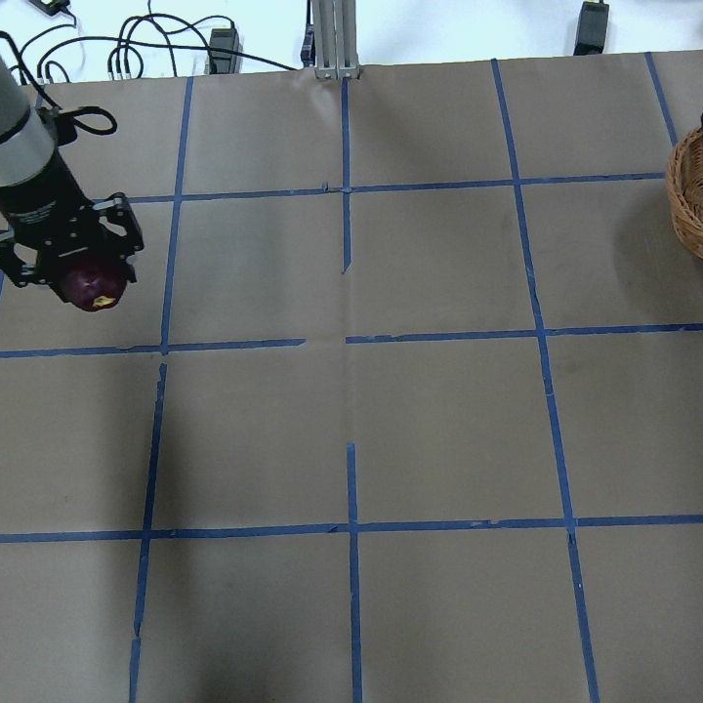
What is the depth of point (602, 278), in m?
0.903
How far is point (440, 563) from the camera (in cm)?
76.6
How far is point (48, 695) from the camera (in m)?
0.730
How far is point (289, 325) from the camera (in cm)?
90.1
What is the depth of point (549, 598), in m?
0.743
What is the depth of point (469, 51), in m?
1.176
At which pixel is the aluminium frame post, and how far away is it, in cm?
(334, 21), 97.2 cm
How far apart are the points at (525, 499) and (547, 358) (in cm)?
18.4
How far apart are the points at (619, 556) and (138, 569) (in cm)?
54.0
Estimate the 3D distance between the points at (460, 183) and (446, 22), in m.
0.423
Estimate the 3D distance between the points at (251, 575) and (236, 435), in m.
0.166
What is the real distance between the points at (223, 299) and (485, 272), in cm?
35.5
